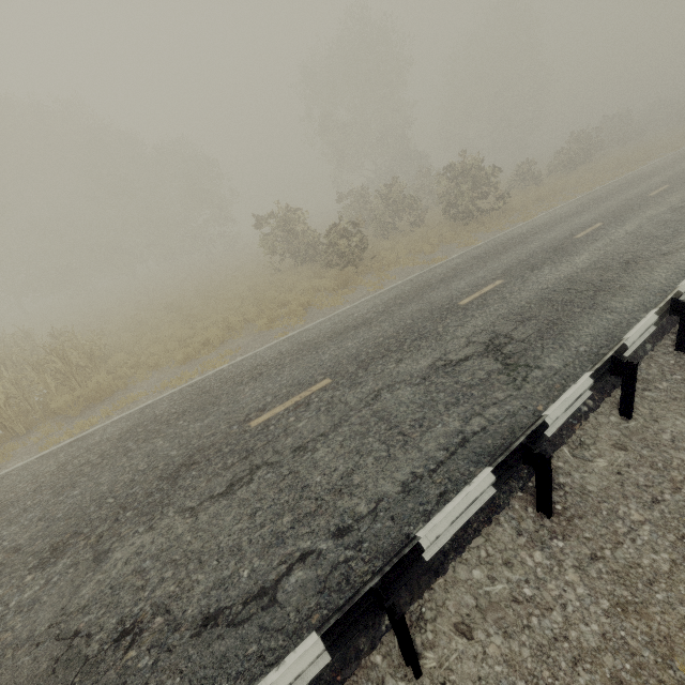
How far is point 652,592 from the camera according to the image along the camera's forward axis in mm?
2900

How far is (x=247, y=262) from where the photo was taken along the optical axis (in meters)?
26.4

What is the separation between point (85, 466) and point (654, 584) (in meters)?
8.30

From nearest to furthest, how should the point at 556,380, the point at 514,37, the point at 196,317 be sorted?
the point at 556,380
the point at 196,317
the point at 514,37

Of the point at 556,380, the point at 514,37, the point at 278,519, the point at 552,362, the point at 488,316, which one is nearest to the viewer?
the point at 278,519

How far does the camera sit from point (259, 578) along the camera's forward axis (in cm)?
365

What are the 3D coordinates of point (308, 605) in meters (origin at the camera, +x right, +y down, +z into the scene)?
(-0.33, 2.55, 3.32)

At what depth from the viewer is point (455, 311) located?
8375 millimetres

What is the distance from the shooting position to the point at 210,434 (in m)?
6.29

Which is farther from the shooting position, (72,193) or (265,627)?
(72,193)

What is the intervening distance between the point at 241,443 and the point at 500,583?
4.12 metres

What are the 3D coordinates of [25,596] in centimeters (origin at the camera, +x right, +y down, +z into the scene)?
(-382, 306, 412)

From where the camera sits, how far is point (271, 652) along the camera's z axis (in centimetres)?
306

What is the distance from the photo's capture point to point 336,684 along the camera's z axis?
2.84 m

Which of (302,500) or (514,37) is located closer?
(302,500)

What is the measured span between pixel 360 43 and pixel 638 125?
28347 mm

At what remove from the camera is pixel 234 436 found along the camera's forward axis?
6012mm

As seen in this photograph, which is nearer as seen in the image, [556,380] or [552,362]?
[556,380]

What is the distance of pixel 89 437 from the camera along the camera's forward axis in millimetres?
7598

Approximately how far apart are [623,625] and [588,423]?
95.8 inches

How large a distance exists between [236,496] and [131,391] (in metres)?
6.97
